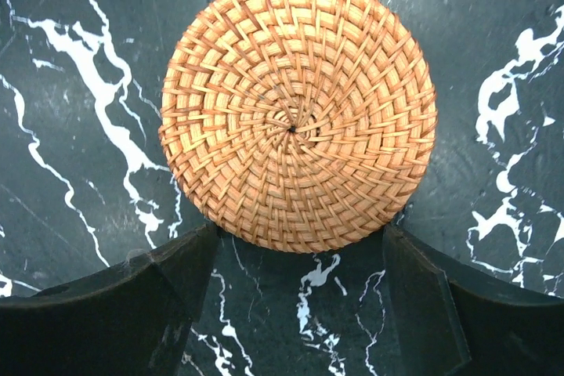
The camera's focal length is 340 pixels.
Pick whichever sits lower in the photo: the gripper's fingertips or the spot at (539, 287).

the spot at (539, 287)

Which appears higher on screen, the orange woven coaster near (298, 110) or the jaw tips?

the orange woven coaster near (298, 110)

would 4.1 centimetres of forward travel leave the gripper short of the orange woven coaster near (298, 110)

no

